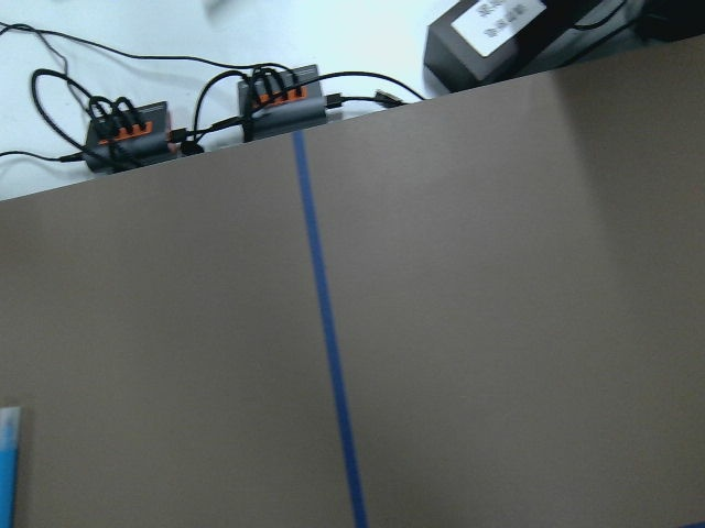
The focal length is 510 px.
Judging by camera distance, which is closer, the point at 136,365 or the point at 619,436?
the point at 619,436

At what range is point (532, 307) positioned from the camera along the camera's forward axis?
0.428m

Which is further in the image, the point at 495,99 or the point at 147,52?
the point at 147,52

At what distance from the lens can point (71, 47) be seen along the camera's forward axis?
0.607 meters

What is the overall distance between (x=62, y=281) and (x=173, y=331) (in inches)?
4.53

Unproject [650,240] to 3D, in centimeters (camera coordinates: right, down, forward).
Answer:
(25.1, -1.9, 42.8)

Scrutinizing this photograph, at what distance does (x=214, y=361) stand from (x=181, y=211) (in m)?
0.138

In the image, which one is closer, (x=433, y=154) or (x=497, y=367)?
(x=497, y=367)

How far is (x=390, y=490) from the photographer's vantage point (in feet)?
1.363

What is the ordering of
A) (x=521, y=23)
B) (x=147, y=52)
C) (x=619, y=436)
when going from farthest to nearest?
(x=147, y=52), (x=521, y=23), (x=619, y=436)

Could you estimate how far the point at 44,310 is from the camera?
456 millimetres

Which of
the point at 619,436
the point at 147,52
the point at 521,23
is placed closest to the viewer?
the point at 619,436

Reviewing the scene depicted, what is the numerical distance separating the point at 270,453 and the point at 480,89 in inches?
14.46

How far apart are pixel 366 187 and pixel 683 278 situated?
277mm

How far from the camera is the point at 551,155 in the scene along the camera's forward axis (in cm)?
44.4

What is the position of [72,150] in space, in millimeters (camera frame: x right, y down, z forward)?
(-324, -130, 586)

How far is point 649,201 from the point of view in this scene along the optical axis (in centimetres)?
43.3

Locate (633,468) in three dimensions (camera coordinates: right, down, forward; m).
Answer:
(0.225, 0.165, 0.405)

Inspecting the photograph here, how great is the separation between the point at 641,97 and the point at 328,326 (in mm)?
340

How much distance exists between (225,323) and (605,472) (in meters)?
0.336

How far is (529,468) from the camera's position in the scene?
1.347ft

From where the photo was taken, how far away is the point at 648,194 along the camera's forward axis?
1.423ft

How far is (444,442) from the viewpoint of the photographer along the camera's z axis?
418 mm
